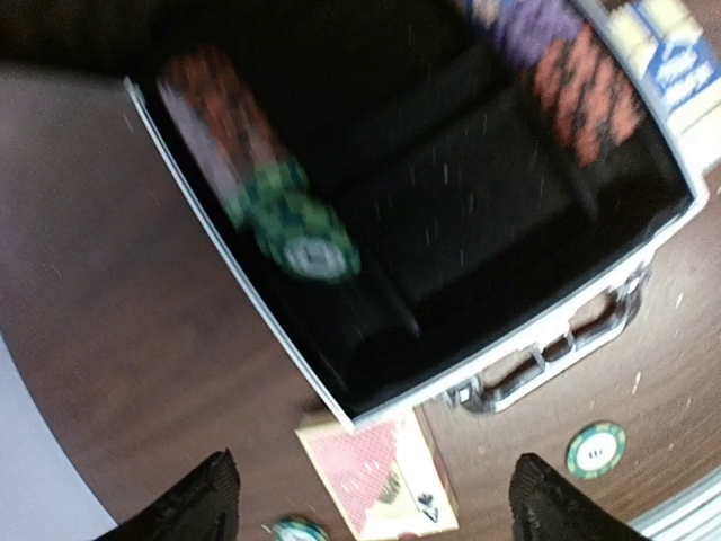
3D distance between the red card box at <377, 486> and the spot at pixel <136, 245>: 20.4 cm
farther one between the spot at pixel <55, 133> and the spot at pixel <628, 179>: the spot at pixel <55, 133>
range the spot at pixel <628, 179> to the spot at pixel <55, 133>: 37.1 cm
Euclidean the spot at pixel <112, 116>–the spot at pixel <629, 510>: 44.6 cm
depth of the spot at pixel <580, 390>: 18.4 cm
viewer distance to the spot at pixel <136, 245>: 20.7 cm
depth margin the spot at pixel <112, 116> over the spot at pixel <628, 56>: 7.3 cm
